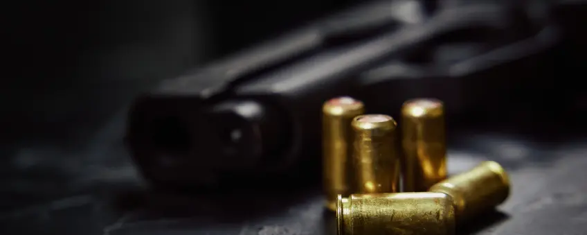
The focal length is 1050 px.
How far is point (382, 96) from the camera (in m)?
0.258
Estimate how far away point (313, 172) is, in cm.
24.2
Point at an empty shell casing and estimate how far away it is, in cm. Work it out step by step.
Location: (338, 146)
Endpoints: (333, 210), (341, 98)
Size in pixels = √((341 - 333)² + (210 - 98)²) = 112 px
Actual size ≈ 2.3 cm
Distance from the camera = focal length · actual size / size in pixels = 1050 · 2.3 / 112 = 21.6 cm
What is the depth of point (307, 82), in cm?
23.6
